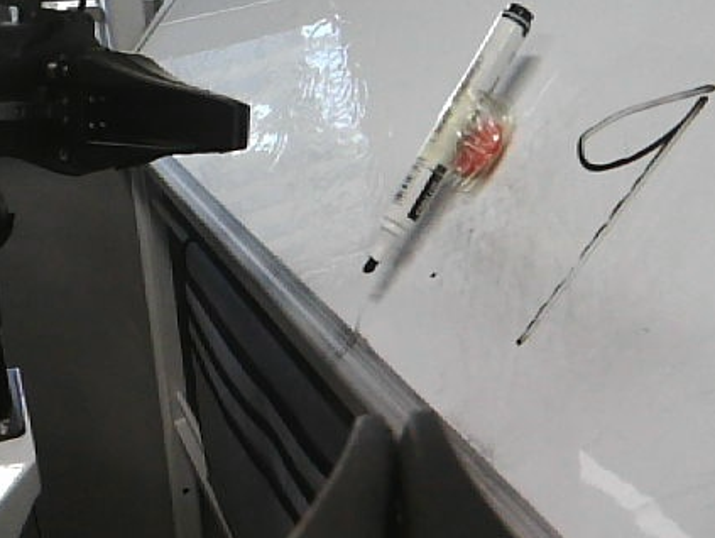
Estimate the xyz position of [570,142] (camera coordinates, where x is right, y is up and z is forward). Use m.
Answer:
(0.089, 0.052, 0.340)

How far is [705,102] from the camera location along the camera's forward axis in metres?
0.30

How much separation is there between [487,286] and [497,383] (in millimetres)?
45

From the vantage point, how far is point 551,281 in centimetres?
31.2

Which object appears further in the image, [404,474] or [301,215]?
[301,215]

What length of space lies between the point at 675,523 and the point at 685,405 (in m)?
0.04

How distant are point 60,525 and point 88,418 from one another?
0.18m

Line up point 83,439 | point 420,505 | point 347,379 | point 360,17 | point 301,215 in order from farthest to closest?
1. point 83,439
2. point 360,17
3. point 301,215
4. point 347,379
5. point 420,505

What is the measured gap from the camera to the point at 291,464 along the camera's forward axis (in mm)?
550

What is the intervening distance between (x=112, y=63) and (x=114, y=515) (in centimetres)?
92.7

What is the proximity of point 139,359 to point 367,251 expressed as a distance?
2.353 feet

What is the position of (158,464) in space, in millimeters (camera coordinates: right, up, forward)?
(-267, -261, 1135)

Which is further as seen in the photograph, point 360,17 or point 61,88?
point 360,17

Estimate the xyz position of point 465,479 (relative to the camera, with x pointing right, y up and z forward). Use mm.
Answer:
(12, -23, 92)

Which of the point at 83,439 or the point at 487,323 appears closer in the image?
the point at 487,323

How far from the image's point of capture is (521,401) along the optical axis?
29.7 centimetres

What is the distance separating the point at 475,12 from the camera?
43.9cm

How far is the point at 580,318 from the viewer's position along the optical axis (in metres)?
0.29

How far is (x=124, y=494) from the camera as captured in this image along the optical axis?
114.6 cm

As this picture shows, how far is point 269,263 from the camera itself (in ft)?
1.60

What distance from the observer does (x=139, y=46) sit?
0.92m

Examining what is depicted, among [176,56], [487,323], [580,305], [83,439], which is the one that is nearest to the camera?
[580,305]

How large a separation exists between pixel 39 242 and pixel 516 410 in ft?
2.67
